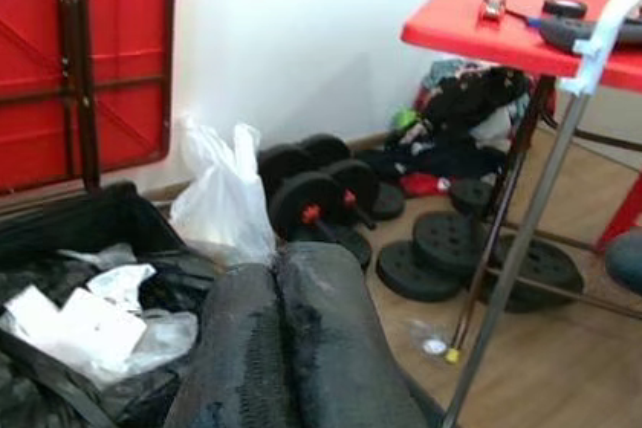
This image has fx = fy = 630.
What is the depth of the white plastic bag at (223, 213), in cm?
155.2
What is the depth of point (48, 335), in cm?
104.3
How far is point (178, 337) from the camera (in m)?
1.052
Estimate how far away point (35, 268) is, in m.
1.139
